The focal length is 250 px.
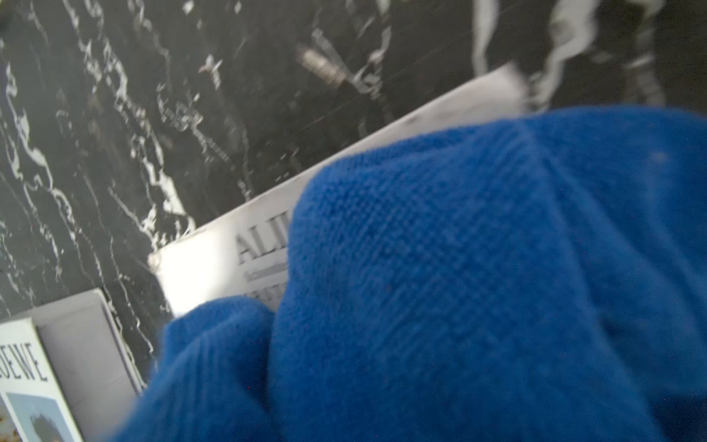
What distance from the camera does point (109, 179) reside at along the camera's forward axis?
17.9 centimetres

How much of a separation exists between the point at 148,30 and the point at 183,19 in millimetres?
28

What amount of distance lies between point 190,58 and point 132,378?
0.772 ft

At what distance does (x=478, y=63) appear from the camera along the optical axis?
90 millimetres

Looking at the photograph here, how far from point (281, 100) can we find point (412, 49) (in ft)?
0.204

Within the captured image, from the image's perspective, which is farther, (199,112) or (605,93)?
(199,112)

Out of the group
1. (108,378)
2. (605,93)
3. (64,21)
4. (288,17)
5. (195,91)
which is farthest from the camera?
(108,378)

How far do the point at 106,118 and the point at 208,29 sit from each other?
0.343 ft

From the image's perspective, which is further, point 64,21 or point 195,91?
point 64,21

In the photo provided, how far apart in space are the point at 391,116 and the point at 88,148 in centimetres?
22.2

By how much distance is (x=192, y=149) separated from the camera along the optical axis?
14.5cm

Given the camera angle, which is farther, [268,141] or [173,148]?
[173,148]

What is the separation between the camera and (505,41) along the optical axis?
0.283 feet

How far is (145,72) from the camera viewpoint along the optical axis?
147mm

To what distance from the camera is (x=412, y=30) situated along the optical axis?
9.5 centimetres

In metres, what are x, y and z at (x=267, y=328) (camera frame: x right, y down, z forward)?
(-0.025, 0.031, 0.079)

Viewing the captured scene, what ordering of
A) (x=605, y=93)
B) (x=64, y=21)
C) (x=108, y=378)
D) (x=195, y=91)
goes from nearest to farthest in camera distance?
(x=605, y=93) < (x=195, y=91) < (x=64, y=21) < (x=108, y=378)

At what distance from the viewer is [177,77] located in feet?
0.456

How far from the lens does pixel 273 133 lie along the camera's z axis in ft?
0.407

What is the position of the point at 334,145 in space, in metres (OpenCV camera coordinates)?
(-0.005, -0.033, 0.114)

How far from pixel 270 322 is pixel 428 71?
0.103m

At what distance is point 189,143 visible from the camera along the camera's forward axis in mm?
145

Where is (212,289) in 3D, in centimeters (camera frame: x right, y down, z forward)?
(-6.3, 3.0, 11.6)
